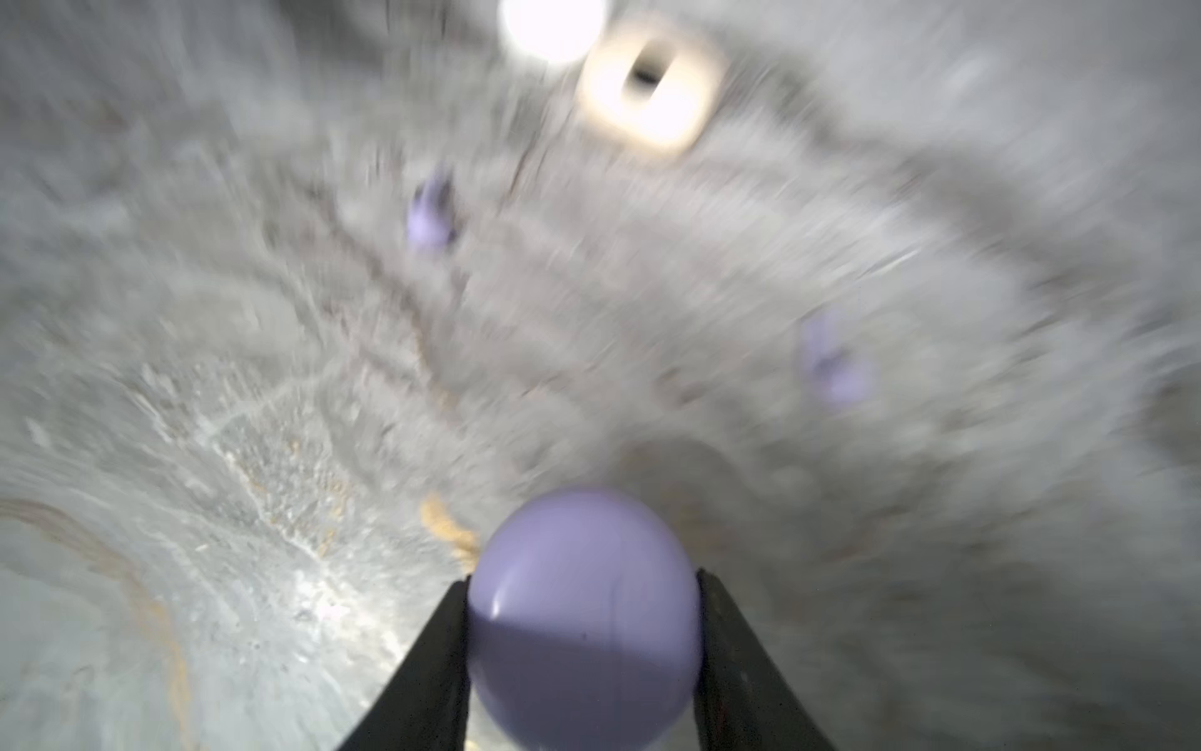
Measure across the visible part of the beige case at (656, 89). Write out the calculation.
Actual size ~ 5.2 cm
Edges: (587, 57), (711, 114)
Size in the image = sqrt((711 - 587)**2 + (114 - 57)**2) = 136 px
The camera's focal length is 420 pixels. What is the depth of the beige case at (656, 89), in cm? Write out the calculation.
Distance = focal length * actual size / size in the image = 420 * 5.2 / 136 = 16.1 cm
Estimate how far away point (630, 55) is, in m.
0.16
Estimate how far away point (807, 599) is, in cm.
13.6
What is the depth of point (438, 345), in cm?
15.5
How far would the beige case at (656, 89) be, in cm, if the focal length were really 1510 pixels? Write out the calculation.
Distance = focal length * actual size / size in the image = 1510 * 5.2 / 136 = 57.7 cm
